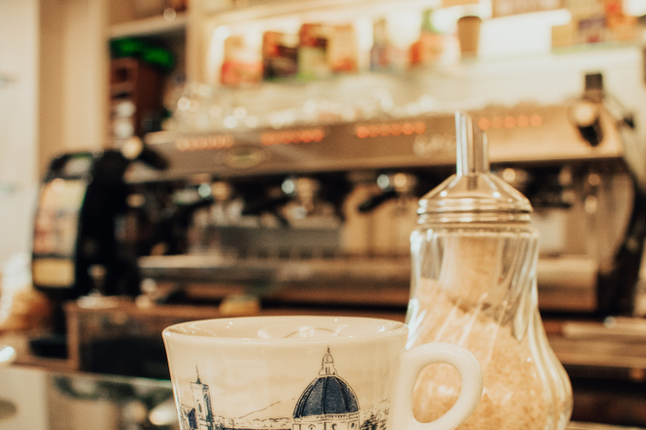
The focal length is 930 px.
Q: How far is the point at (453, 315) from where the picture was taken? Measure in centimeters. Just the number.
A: 42.8
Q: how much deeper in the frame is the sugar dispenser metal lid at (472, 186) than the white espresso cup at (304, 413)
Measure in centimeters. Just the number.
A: 10.2
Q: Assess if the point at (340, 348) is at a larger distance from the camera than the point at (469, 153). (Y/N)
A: N
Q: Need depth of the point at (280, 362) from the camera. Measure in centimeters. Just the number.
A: 30.8
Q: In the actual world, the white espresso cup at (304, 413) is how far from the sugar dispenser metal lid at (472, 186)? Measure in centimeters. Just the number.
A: 15.4
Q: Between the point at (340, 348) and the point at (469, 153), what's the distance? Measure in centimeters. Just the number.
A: 15.2
